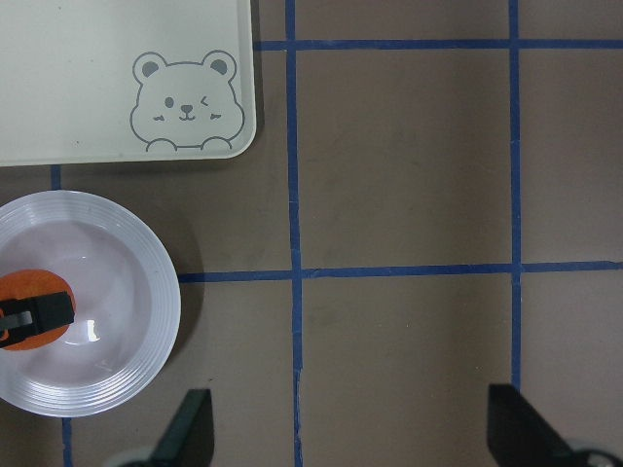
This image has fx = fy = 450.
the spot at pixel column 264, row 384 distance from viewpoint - 19.0 inches
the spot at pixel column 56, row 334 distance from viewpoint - 14.9 inches
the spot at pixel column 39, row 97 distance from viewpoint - 18.0 inches
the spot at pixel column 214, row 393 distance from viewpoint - 19.0 inches
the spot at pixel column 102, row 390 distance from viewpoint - 17.8 inches
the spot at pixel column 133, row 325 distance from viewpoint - 18.2 inches
